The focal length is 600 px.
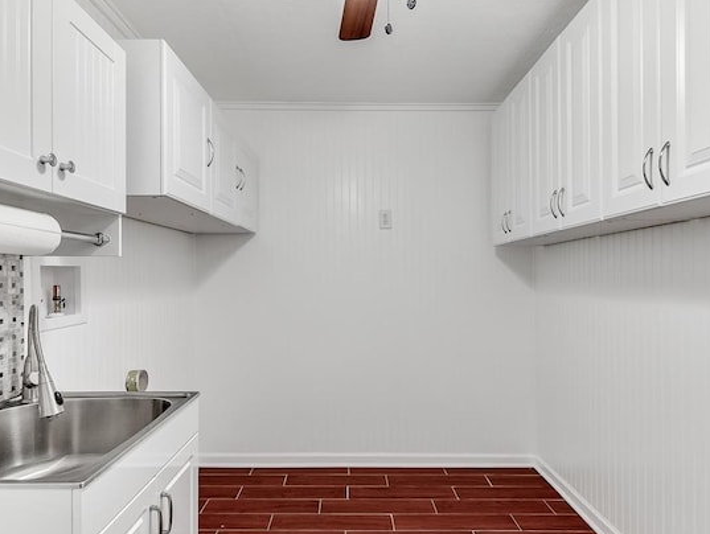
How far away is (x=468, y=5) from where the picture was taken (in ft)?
8.51

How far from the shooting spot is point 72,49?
5.24 ft

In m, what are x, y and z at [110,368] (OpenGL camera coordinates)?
(-1.06, -0.44, -2.65)

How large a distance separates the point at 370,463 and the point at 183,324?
1.51 meters

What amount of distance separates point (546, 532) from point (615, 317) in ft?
3.68

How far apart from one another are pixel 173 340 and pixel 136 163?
1.71 meters

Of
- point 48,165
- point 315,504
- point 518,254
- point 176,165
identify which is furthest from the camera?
point 518,254

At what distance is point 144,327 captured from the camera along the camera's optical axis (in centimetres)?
310

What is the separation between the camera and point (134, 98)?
82.7 inches

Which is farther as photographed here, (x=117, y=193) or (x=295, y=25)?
(x=295, y=25)

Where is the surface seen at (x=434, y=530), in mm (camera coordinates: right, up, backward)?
(392, -1302, -2932)

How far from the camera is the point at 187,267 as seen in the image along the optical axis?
3.86 m

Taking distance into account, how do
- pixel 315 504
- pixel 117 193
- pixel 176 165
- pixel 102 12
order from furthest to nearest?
pixel 315 504
pixel 102 12
pixel 176 165
pixel 117 193

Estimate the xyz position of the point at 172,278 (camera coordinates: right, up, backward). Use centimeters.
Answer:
(-107, -7, -356)

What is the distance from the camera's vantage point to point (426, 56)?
3.15 m

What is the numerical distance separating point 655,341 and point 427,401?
1877 mm

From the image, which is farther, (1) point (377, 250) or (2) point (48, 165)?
(1) point (377, 250)

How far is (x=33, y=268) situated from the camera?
2.07m

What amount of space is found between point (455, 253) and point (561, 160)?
1.49 metres

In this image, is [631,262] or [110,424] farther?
[631,262]

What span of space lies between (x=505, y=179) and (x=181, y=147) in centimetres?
195

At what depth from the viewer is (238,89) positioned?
374 centimetres

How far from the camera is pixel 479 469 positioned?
12.7ft
